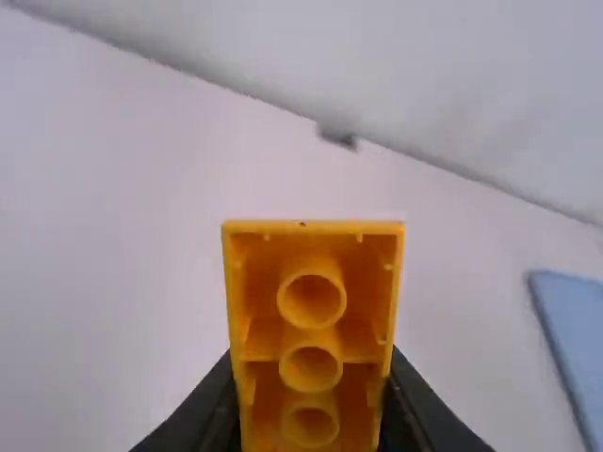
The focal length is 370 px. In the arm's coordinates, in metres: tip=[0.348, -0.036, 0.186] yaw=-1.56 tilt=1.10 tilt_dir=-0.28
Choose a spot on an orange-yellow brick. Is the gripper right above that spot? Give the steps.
Orange-yellow brick: pixel (316, 344)
Spot straight below the gripper: (311, 362)
Error right in the image ≈ -0.011 m
Error up in the image ≈ -0.002 m
Image right, in the arm's axes = (cos(yaw), sin(yaw)) = (cos(-1.56), sin(-1.56)) = (0.011, -1.000)
Image up, in the arm's axes = (-sin(yaw), cos(yaw)) = (1.000, 0.011)
Move = error right · image right + error up · image up = -0.011 · (0.011, -1.000) + (-0.002) · (1.000, 0.011) = (-0.002, 0.011) m
Goal = tip + move = (0.348, -0.036) + (-0.002, 0.011) = (0.346, -0.025) m
Distance to move = √((-0.002)² + 0.011²) = 0.011 m
Lined up (within 0.02 m)? 0.011 < 0.02, so yes
